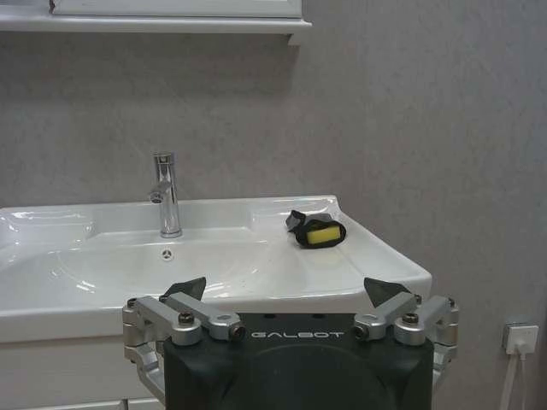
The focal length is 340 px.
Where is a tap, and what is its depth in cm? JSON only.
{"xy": [162, 194], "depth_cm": 65.5}
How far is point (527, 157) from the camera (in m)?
0.889
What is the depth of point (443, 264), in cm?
93.0
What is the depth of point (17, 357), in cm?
38.5
